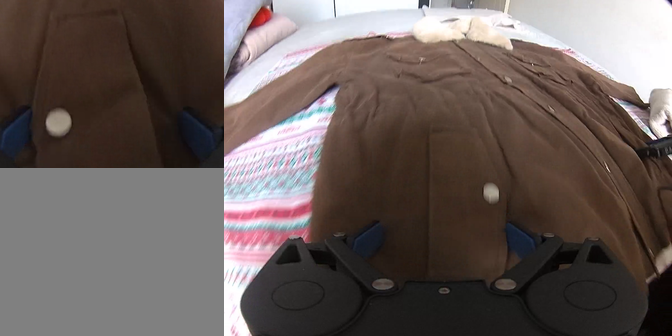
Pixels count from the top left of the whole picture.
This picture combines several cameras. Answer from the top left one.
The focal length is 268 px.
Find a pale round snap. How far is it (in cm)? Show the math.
Position in the image: (59, 122)
Endpoints: (45, 121), (71, 124)
Apparent size = √((71 - 45)² + (124 - 121)²) = 26 px
Actual size ≈ 1.3 cm
Depth = focal length · actual size / apparent size = 268 · 1.3 / 26 = 13.4 cm
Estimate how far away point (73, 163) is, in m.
0.114
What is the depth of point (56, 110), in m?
0.127
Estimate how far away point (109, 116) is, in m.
0.126
